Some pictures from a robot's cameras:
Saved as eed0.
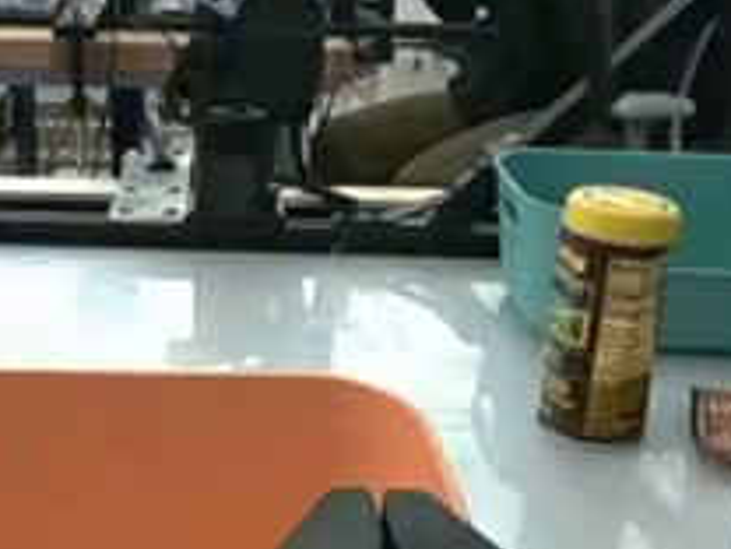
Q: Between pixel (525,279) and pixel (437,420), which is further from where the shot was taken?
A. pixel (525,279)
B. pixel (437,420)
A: A
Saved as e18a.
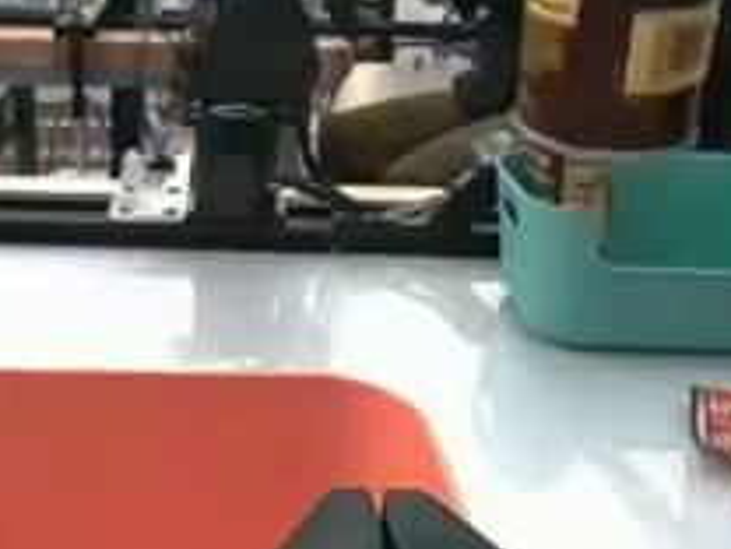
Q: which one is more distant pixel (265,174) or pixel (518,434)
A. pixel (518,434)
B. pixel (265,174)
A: B
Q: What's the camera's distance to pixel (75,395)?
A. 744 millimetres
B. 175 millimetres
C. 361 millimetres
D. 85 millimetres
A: C
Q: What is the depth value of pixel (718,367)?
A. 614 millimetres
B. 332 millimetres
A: A
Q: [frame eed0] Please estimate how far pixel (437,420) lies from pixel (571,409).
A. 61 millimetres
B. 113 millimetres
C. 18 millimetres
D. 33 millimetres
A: A
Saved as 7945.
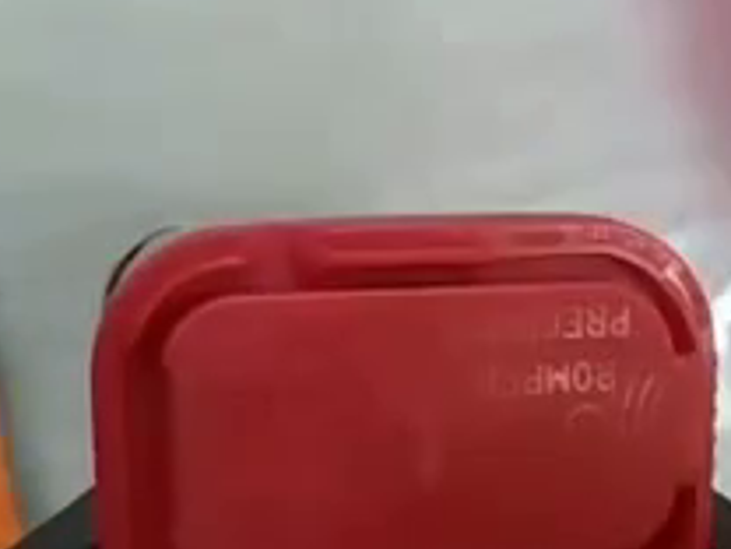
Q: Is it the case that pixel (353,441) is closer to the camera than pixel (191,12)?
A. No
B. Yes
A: B
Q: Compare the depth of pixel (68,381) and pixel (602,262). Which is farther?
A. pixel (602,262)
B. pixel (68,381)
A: B
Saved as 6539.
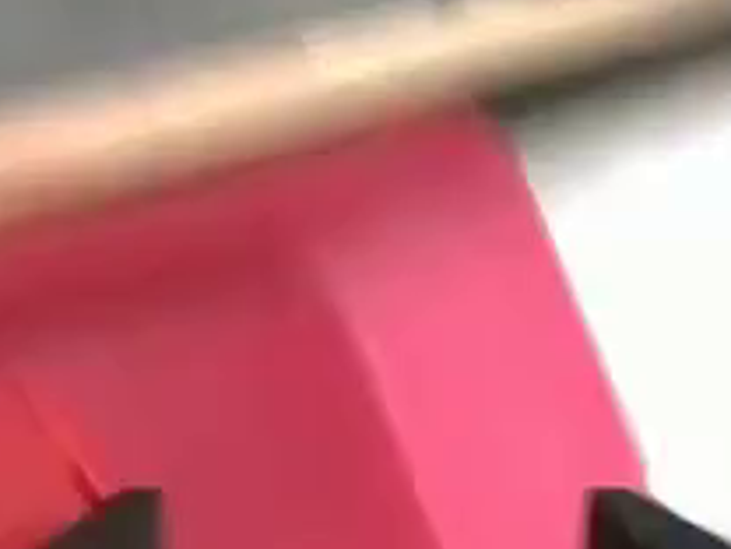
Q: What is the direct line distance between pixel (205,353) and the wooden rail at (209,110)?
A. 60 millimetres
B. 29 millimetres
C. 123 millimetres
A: A
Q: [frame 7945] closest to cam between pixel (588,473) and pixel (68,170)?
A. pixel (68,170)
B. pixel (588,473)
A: B
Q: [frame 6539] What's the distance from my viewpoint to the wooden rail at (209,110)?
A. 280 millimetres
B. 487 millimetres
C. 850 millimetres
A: A
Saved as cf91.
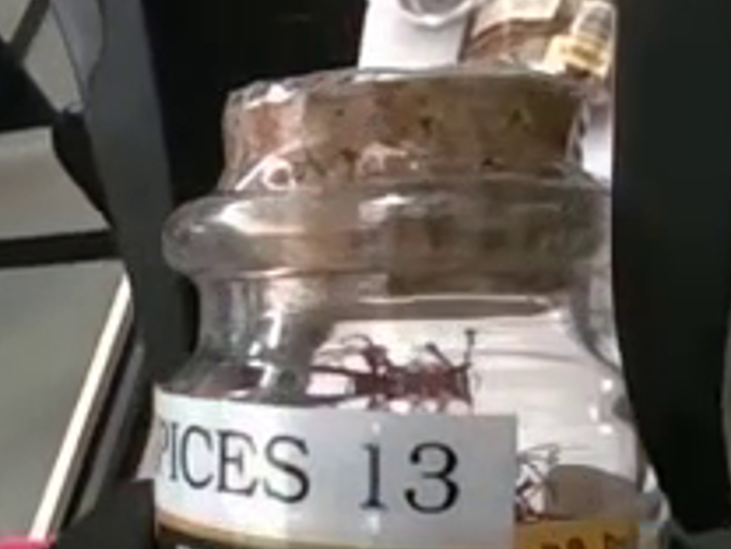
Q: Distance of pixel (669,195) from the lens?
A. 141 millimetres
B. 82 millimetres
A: B
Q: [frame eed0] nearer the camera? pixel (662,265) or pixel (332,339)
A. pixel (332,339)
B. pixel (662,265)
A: B
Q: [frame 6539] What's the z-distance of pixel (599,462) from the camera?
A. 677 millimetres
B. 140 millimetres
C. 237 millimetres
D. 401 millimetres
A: C
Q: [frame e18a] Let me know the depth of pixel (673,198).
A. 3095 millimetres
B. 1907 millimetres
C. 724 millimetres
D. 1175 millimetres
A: C
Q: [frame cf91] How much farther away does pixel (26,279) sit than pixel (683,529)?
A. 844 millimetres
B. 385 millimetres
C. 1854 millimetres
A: C
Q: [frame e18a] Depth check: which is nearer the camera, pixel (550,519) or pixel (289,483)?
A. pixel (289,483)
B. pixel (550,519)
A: A
